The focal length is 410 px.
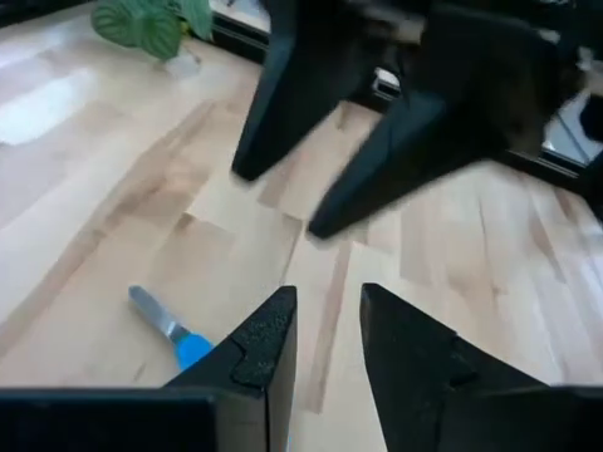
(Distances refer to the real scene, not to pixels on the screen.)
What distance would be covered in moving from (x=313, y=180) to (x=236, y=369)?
33.5 centimetres

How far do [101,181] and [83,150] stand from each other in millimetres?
41

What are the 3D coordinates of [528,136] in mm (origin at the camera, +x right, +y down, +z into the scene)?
(69, -27, 124)

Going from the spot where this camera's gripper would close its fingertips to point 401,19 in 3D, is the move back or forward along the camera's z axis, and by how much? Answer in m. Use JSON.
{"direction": "forward", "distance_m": 0.029}

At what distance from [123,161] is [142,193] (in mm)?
41

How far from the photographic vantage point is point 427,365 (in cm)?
6.6

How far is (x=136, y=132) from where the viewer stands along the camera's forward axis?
0.355 metres

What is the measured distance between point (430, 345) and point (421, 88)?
0.237 ft

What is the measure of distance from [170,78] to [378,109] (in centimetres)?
27.3

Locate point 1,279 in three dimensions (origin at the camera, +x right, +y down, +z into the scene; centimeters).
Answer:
(-16.6, 3.0, 21.9)

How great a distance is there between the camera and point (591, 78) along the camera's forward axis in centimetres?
10.8

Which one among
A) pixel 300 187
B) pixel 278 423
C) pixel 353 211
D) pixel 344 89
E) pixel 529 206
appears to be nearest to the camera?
pixel 278 423

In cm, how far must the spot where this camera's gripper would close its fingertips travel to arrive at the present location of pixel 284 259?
19.3

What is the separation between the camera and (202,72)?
1.567 feet

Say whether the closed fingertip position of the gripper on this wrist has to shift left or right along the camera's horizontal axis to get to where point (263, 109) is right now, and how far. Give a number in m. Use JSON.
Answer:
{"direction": "left", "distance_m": 0.021}

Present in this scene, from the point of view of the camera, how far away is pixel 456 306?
323mm

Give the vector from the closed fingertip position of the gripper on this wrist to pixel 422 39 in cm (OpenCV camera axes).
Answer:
(2.5, -7.1, 0.2)

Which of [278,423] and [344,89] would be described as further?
[344,89]

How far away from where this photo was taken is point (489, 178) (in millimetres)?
517

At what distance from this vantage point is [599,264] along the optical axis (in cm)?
44.8

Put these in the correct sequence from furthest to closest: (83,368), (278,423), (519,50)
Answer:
(83,368)
(519,50)
(278,423)

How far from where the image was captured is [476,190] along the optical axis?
482 mm

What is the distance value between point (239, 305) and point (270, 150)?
136mm

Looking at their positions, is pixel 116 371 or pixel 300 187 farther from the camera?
pixel 300 187

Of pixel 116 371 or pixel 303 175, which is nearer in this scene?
pixel 116 371

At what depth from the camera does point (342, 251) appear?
0.328m

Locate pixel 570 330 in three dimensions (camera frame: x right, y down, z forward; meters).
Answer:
(0.229, 0.089, 0.347)
